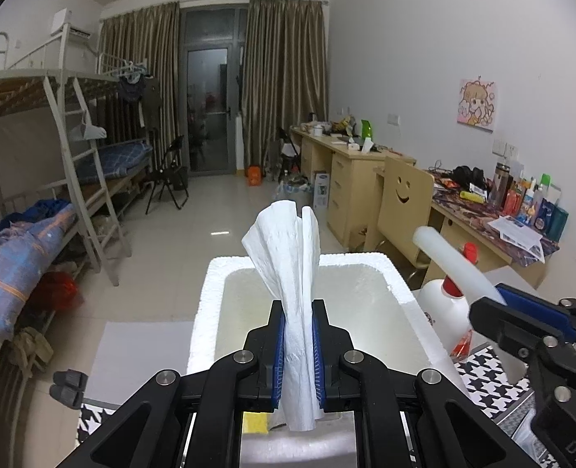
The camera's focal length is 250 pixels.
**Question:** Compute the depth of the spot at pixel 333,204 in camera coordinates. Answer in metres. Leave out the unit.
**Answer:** 2.04

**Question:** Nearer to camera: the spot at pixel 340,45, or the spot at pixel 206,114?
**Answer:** spot at pixel 340,45

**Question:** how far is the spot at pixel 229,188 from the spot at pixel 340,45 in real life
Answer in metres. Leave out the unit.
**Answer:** 2.39

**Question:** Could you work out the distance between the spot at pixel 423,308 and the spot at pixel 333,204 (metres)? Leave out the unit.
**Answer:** 1.84

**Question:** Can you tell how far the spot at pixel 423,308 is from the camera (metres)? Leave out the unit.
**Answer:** 0.24

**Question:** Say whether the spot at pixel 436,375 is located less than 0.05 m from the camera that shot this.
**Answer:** No

